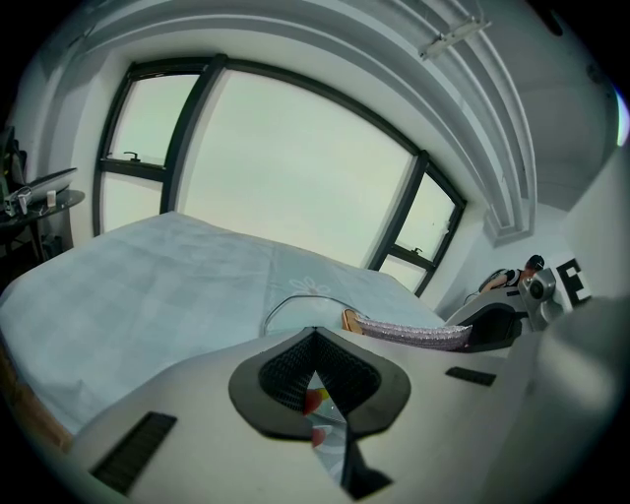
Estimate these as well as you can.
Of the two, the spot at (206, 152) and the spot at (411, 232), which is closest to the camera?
Comparing the spot at (206, 152) with the spot at (411, 232), the nearer to the camera is the spot at (206, 152).
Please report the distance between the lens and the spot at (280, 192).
In camera coordinates, the spot at (280, 192) has a depth of 97.0 centimeters.
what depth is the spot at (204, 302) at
Seen from the camera, the spot at (204, 302) lies at a depth of 24.7 centimeters.
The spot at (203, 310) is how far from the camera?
The estimated depth of the spot at (203, 310) from the camera is 23.0 centimeters.
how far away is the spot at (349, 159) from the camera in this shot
The distance between the lens and the spot at (349, 159) is 97.2 centimeters.
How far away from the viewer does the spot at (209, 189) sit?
Along the camera's viewing axis, the spot at (209, 189) is 85.8 centimeters out.
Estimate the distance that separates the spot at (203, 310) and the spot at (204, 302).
The direct distance between the spot at (203, 310) and the spot at (204, 302) works out to 2.2 centimeters.
